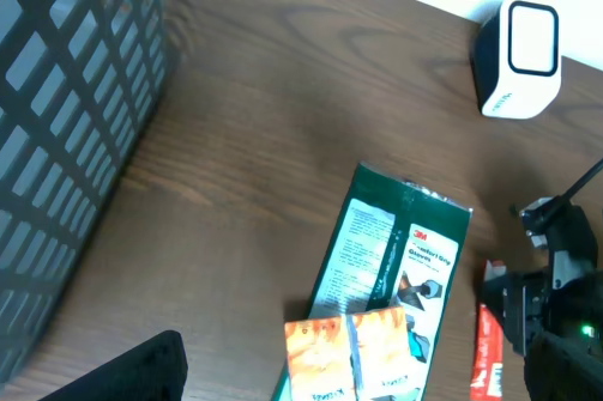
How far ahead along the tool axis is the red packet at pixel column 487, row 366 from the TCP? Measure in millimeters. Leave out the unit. 223
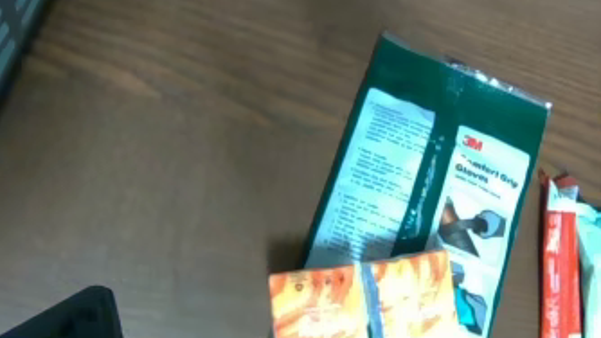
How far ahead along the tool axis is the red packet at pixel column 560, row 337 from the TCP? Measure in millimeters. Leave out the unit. 220
